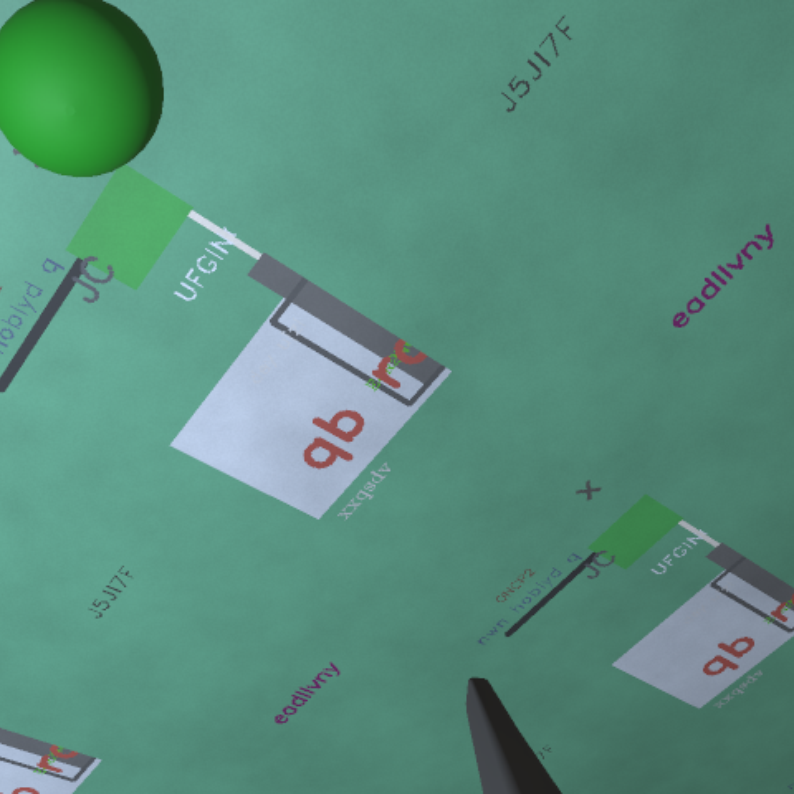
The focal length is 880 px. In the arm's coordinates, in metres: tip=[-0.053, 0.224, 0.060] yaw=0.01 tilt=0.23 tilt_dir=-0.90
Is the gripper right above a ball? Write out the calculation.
Ball: pixel (75, 86)
Spot straight below the gripper: (191, 271)
Gap right in the picture ~ -0.024 m
Gap up in the picture ~ 0.065 m
Picture right, in the arm's axes = (cos(yaw), sin(yaw)) = (cos(0.01), sin(0.01)) = (1.000, 0.010)
Picture up, in the arm's axes = (-sin(yaw), cos(yaw)) = (-0.010, 1.000)
Move = gap right * picture right + gap up * picture up = -0.024 * (1.000, 0.010) + 0.065 * (-0.010, 1.000) = (-0.025, 0.065) m
New position = tip + move = (-0.053, 0.224) + (-0.025, 0.065) = (-0.078, 0.289) m
Length of the move = sqrt((-0.025)**2 + 0.065**2) = 0.070 m
Lined up (within 0.02 m)? 0.070 >= 0.02, so no
